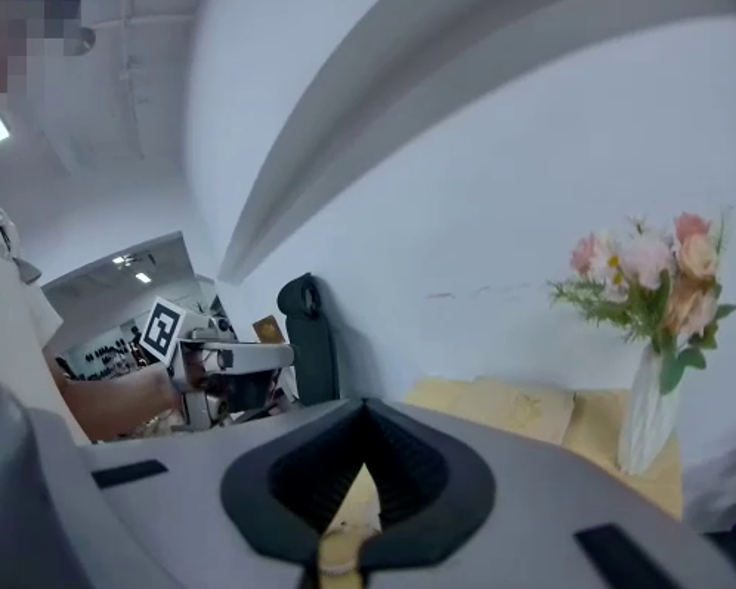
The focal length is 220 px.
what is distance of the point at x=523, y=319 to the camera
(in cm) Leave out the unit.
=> 39.9
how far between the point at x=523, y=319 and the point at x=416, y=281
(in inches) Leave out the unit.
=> 10.6
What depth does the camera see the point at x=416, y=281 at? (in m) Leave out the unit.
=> 0.566
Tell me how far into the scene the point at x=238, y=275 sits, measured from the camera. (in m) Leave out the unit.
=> 1.972
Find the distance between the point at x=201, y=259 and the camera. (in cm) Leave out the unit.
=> 212.3
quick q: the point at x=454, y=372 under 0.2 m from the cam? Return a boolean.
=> false
